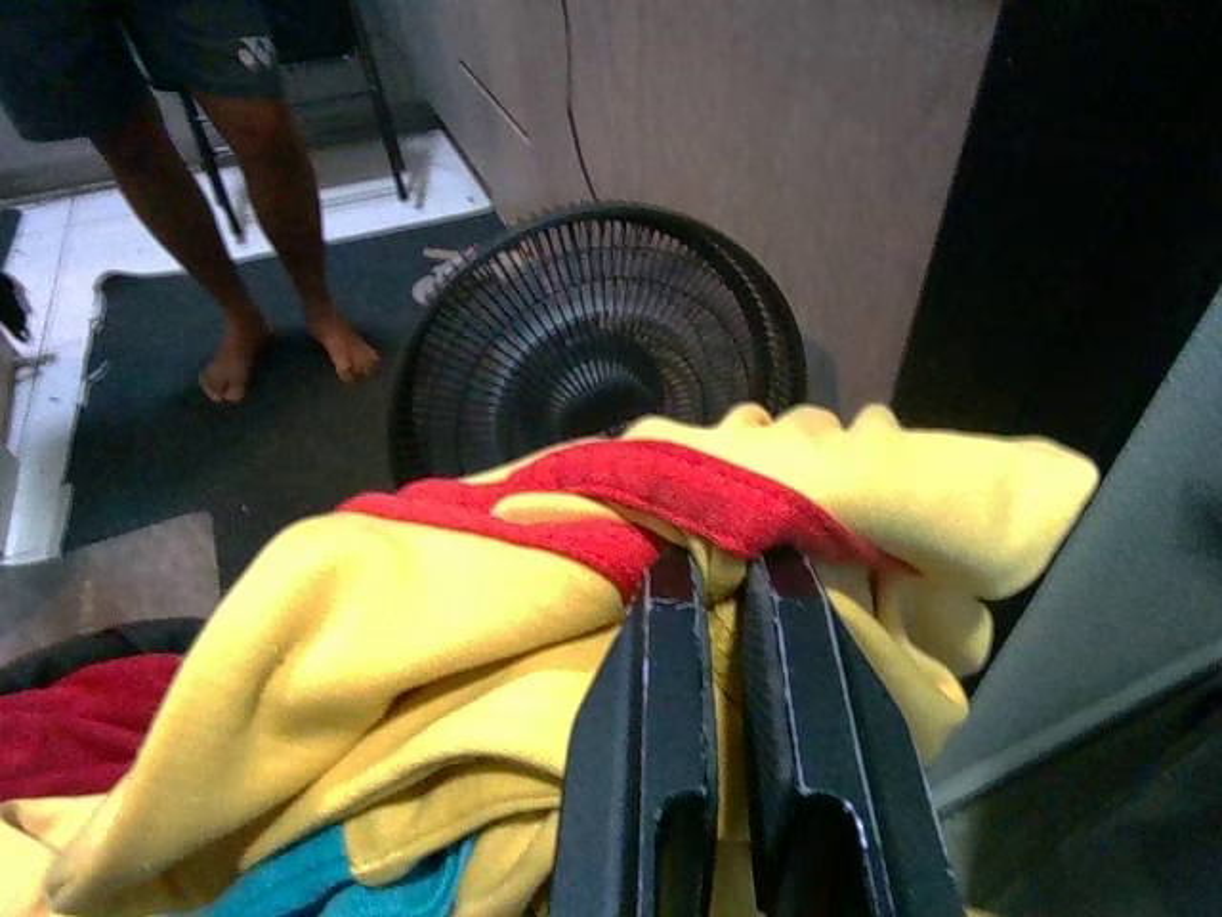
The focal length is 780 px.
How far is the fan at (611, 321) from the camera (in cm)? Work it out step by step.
True span ≈ 28.8 cm
Edges: (402, 364), (778, 288)
Apparent span = √((778 - 402)² + (364 - 288)²) = 384 px
Distance from the camera = focal length × true span / apparent span = 780 × 28.8 / 384 = 58.5 cm
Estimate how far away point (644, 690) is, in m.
0.080
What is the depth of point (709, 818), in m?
0.071
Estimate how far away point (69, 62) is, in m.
0.948
